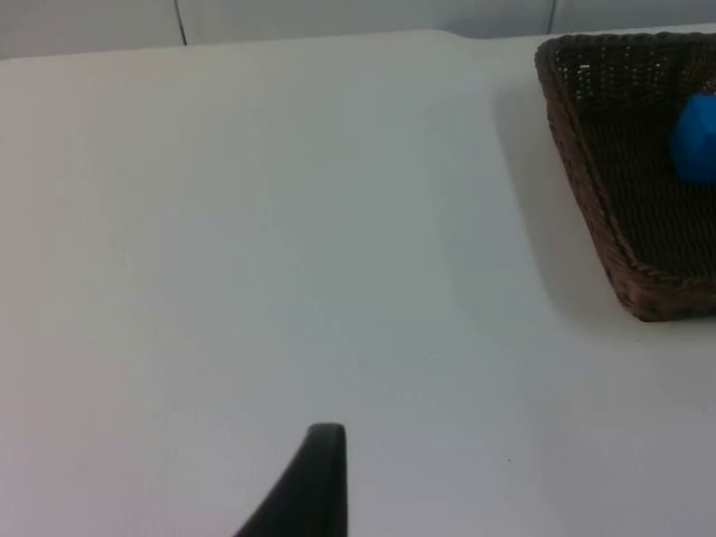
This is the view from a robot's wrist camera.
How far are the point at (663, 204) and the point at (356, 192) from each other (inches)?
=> Close to 9.8 in.
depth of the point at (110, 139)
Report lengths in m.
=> Somewhere near 0.626 m.
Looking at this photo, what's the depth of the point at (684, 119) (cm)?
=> 56.8 cm, roughly.
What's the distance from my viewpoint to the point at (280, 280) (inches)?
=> Roughly 20.4 in.
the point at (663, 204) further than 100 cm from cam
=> no
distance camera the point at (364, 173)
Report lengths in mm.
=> 597 mm from the camera.
